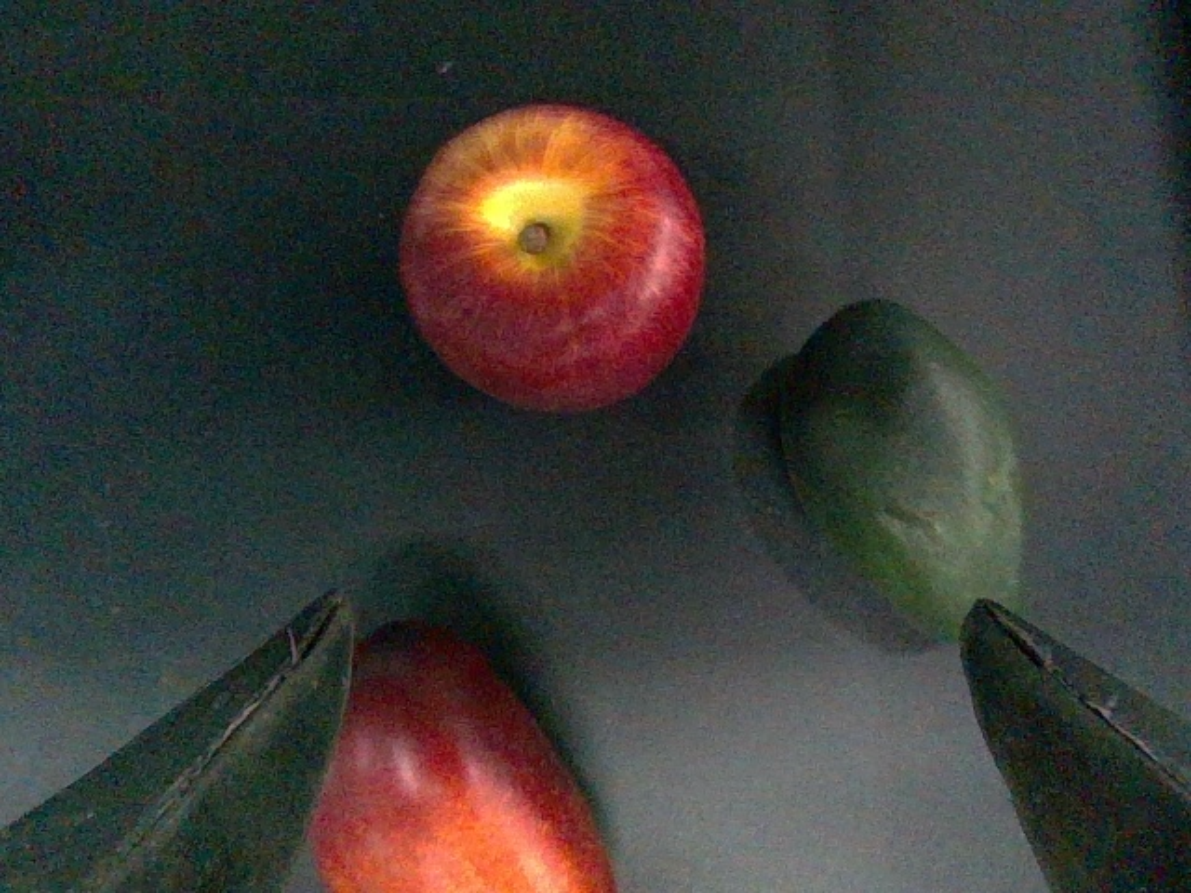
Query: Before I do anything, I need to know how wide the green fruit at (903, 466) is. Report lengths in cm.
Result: Close to 7.9 cm.
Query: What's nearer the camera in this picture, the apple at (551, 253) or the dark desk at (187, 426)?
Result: Pretty sure it's the apple.
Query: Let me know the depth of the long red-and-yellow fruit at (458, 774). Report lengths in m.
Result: Roughly 0.177 m.
